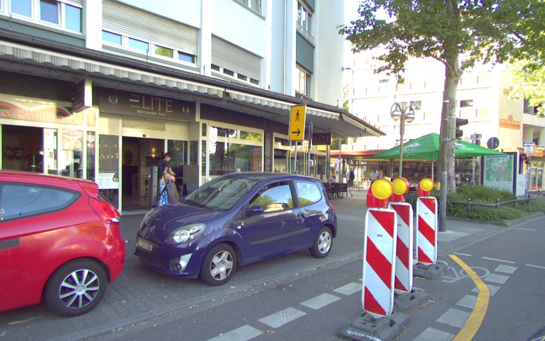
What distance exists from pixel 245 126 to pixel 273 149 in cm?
224

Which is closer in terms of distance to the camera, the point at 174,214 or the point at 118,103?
the point at 174,214

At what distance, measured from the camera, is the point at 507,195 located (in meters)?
14.3

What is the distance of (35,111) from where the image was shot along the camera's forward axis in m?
7.88

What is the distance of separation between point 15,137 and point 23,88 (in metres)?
6.01

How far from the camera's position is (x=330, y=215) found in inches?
249

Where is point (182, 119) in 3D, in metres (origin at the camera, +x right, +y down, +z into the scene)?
(-3.01, -1.65, 11.39)

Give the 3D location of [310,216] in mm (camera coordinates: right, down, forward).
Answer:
(653, 765, 5930)

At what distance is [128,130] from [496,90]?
31.3m

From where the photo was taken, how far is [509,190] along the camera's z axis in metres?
14.4

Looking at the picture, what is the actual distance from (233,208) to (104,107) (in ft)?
20.0

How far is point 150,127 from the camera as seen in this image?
10670mm

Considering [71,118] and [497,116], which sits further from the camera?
[497,116]

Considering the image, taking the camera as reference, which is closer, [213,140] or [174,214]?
[174,214]

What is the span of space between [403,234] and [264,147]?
6915 mm

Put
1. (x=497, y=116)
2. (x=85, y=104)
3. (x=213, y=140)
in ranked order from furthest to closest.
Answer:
(x=497, y=116) > (x=213, y=140) > (x=85, y=104)

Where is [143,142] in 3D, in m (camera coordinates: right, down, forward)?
(-6.22, -1.31, 16.17)

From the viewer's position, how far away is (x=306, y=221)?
19.1 ft

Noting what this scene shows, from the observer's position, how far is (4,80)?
24.5ft

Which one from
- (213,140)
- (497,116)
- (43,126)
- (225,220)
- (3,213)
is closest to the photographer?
(3,213)

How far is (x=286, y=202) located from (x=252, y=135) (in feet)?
27.5

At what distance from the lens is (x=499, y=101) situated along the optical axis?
1190 inches

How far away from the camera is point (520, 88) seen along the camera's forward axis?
2661cm
